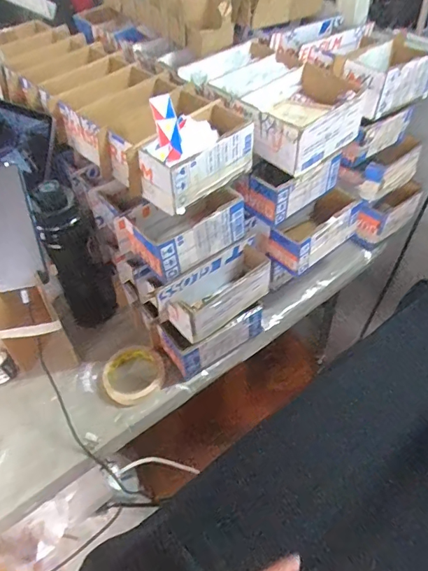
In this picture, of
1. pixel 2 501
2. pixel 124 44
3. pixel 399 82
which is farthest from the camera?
pixel 124 44

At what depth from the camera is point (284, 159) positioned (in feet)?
2.163

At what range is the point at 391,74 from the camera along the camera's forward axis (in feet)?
2.264

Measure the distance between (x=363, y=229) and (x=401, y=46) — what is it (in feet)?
1.115

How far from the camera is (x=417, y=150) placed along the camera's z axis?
2.816 feet

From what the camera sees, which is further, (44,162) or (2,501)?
(44,162)

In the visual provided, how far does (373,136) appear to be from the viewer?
0.757 meters

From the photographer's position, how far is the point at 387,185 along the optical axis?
2.753 feet

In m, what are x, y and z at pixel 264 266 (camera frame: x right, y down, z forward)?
(0.075, -0.028, 0.667)

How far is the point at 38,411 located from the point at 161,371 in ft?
0.644

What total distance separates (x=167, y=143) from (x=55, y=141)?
22.1 cm

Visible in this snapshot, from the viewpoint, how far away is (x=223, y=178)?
63.6cm

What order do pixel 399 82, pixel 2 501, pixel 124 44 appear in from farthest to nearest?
pixel 124 44
pixel 399 82
pixel 2 501

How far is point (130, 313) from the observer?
80.9 centimetres

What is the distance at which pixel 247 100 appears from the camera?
2.316ft

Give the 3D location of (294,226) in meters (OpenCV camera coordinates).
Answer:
(0.149, -0.109, 0.831)

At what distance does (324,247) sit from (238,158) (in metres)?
0.225

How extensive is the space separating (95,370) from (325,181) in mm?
490

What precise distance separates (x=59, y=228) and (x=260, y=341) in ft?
1.244

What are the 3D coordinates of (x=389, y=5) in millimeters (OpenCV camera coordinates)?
(342, -545, 879)

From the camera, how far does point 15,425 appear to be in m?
0.682

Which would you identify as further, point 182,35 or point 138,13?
point 138,13

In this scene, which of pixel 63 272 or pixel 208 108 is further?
pixel 63 272
